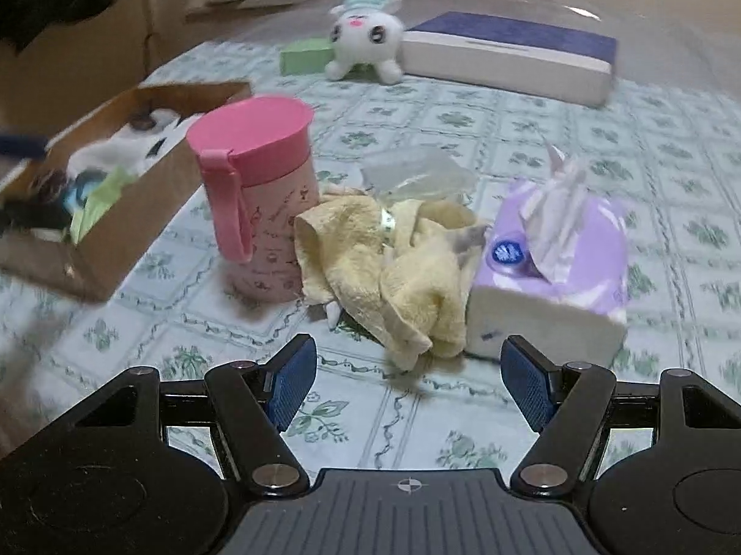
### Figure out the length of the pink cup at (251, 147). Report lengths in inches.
6.2 inches

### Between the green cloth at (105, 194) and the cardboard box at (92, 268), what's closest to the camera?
the cardboard box

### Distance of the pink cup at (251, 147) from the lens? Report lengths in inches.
10.6 inches

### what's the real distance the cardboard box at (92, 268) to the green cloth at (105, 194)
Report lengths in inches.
4.0 inches

